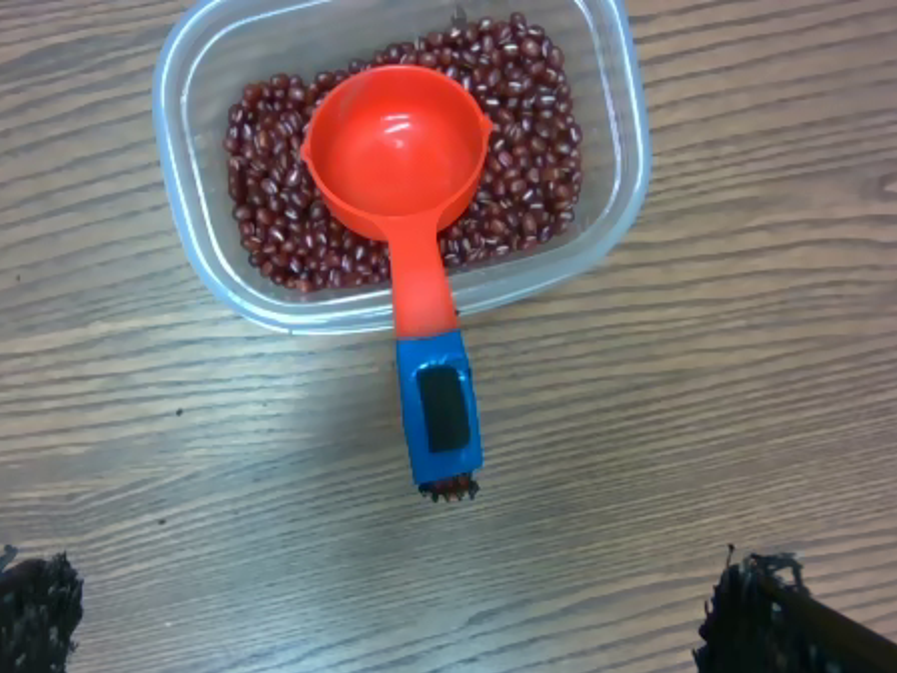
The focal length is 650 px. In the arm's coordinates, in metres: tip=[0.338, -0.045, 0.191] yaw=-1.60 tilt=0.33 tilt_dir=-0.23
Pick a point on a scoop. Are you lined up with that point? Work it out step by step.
Scoop: pixel (397, 137)
Spot straight below the gripper: (371, 389)
Gap right in the image ≈ 0.010 m
Gap up in the image ≈ 0.104 m
Image right, in the arm's axes = (cos(yaw), sin(yaw)) = (cos(-1.60), sin(-1.60)) = (-0.029, -1.000)
Image up, in the arm's axes = (-sin(yaw), cos(yaw)) = (1.000, -0.029)
Move = gap right × image right + gap up × image up = 0.010 × (-0.029, -1.000) + 0.104 × (1.000, -0.029) = (0.104, -0.013) m
Goal = tip + move = (0.338, -0.045) + (0.104, -0.013) = (0.442, -0.058) m
Distance to move = √(0.104² + (-0.013)²) = 0.105 m
Lined up (within 0.02 m)? 0.105 ≥ 0.02, so no
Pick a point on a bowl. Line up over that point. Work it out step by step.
Bowl: pixel (241, 41)
Spot straight below the gripper: (371, 389)
Gap right in the image ≈ -0.046 m
Gap up in the image ≈ 0.130 m
Image right, in the arm's axes = (cos(yaw), sin(yaw)) = (cos(-1.60), sin(-1.60)) = (-0.029, -1.000)
Image up, in the arm's axes = (-sin(yaw), cos(yaw)) = (1.000, -0.029)
Move = gap right × image right + gap up × image up = -0.046 × (-0.029, -1.000) + 0.130 × (1.000, -0.029) = (0.131, 0.042) m
Goal = tip + move = (0.338, -0.045) + (0.131, 0.042) = (0.469, -0.003) m
Distance to move = √(0.131² + 0.042²) = 0.138 m
Lined up to begin with (within 0.02 m)? 0.138 ≥ 0.02, so no
